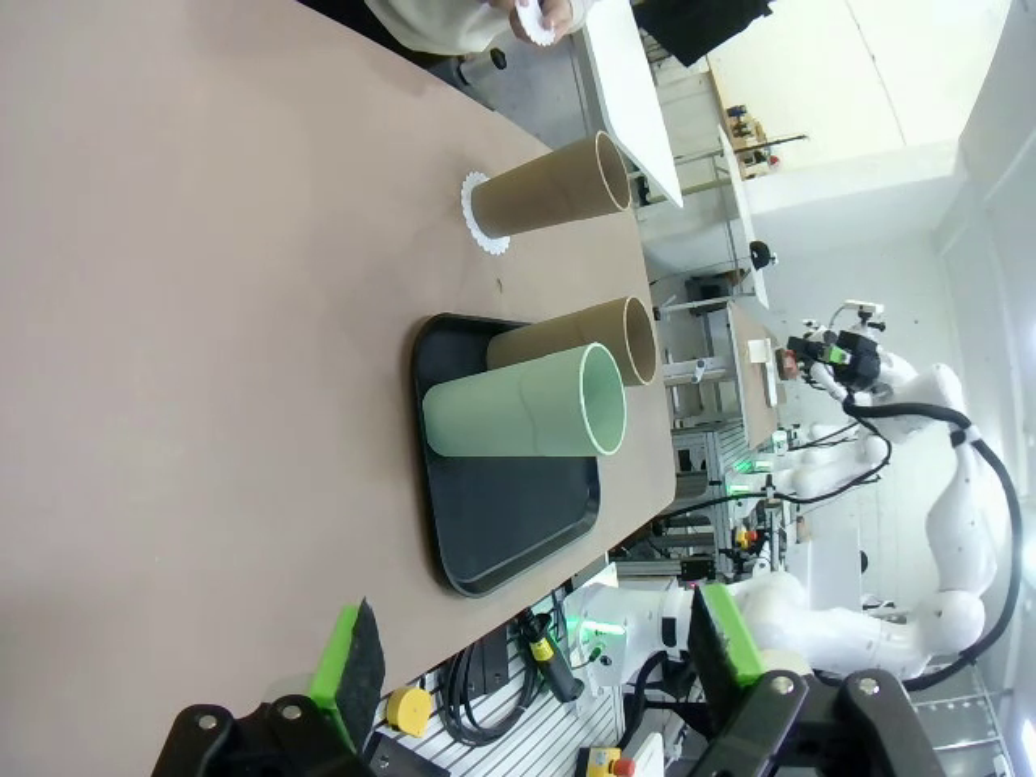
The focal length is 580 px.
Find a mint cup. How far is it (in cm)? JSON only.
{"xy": [526, 408], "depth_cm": 43.5}
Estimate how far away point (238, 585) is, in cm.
32.8
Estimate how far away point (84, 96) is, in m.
0.26
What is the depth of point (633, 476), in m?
0.92
